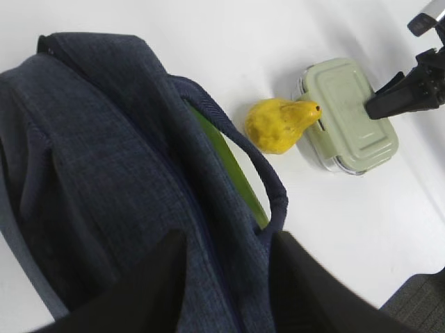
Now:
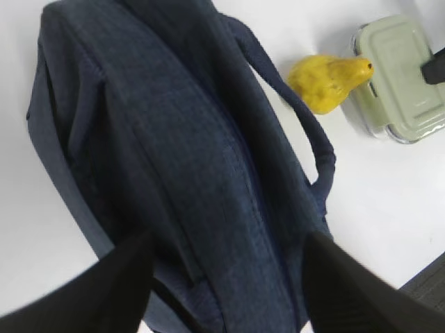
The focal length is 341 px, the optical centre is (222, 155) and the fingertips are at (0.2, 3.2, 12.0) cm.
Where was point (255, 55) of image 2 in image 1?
[206, 107]
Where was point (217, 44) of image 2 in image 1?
[164, 104]
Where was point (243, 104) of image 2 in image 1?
[191, 158]
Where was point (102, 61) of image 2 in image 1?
[49, 130]
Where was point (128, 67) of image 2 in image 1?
[76, 133]
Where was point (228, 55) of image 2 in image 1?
[175, 113]
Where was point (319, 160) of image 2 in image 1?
[273, 203]
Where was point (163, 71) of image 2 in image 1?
[111, 132]
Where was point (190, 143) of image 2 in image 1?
[138, 203]
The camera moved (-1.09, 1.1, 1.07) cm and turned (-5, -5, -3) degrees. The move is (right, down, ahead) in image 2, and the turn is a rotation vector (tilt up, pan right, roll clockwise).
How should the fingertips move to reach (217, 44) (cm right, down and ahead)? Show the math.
Match in image 1: (164, 104)
Lens distortion: small
With the camera's turn undone = (164, 104) rotated by (5, 5, 3) degrees = (197, 72)
Parallax in y = 72 - 44 = 28 px
Pixels from centre = 72 - 155 = -83 px
Depth = (focal length * move down - pixels from centre * move ahead) / parallax = (341 * 1.1 - (-83) * 1.07) / 28 = (375.1 - (-88.81)) / 28 = 463.91 / 28 = 16.6 cm
Right of the camera = (x - centre x) * depth / focal length = (217 - 222) * 16.6 / 341 = -0.2 cm
Down from the camera = (y - centre y) * depth / focal length = (44 - 155) * 16.6 / 341 = -5.4 cm
From the fingertips = (right, down, depth) - fingertips = (-0.2, -5.4, 16.6) - (0.2, 3.2, 12.0) = (-0.4, -8.6, 4.6) cm
Between the fingers? no
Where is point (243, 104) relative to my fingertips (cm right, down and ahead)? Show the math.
Match in image 1: (191, 158)
Lens distortion: small
With the camera's turn undone = (191, 158) rotated by (5, 5, 3) degrees = (221, 127)
Parallax in y = 127 - 104 = 23 px
Pixels from centre = 127 - 155 = -28 px
Depth = (focal length * move down - pixels from centre * move ahead) / parallax = (341 * 1.1 - (-28) * 1.07) / 23 = (375.1 - (-29.96)) / 23 = 405.06 / 23 = 17.6 cm
Right of the camera = (x - centre x) * depth / focal length = (243 - 222) * 17.6 / 341 = 1.1 cm
Down from the camera = (y - centre y) * depth / focal length = (104 - 155) * 17.6 / 341 = -2.6 cm
From the fingertips = (right, down, depth) - fingertips = (1.1, -2.6, 17.6) - (0.2, 3.2, 12.0) = (0.9, -5.8, 5.6) cm
Between the fingers? no
